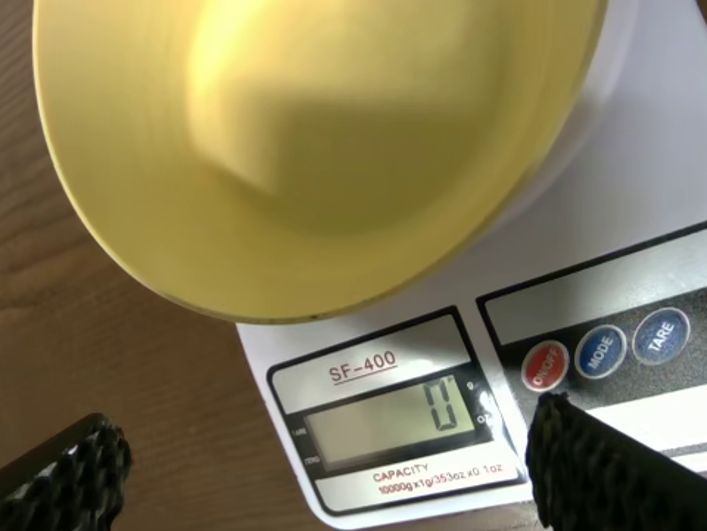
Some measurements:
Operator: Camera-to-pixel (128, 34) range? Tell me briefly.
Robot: Somewhere near 12.6 cm.
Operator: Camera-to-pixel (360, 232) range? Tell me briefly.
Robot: The camera is 12.6 cm from pixel (360, 232).
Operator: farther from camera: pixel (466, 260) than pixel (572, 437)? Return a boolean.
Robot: true
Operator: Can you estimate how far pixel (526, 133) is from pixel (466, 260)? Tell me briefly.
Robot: Somewhere around 5.0 cm.
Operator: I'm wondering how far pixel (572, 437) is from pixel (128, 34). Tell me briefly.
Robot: 14.1 cm or so.
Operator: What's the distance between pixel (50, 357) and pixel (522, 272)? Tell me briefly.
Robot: Looks like 21.9 cm.
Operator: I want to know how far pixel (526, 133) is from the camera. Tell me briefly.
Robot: 9.5 cm, roughly.
